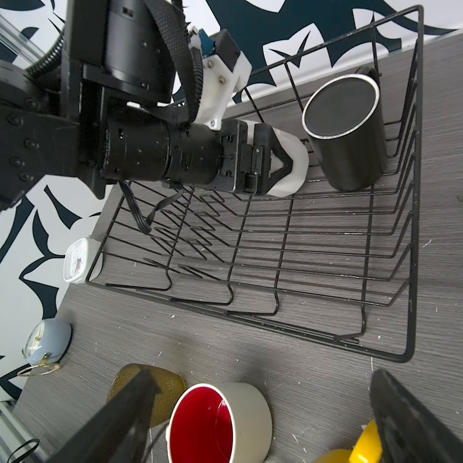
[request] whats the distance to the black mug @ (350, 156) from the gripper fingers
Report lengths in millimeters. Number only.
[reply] 245
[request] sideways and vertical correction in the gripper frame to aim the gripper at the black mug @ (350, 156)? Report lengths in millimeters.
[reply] right by 98, up by 31
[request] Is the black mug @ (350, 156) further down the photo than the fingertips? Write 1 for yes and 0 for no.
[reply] 0
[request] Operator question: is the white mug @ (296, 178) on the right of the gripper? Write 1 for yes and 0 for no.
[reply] 1
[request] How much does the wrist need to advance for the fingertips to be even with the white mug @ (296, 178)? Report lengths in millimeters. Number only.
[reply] 272
